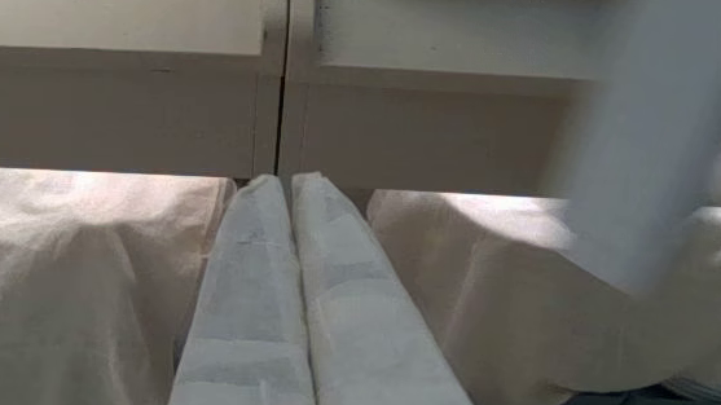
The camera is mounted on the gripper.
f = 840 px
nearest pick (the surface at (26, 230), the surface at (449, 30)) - the surface at (449, 30)
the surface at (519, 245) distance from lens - 81.3 cm
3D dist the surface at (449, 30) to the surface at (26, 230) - 45.7 cm
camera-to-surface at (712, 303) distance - 85.4 cm
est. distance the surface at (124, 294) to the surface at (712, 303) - 55.6 cm
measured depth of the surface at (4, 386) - 81.3 cm
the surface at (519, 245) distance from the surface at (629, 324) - 14.7 cm
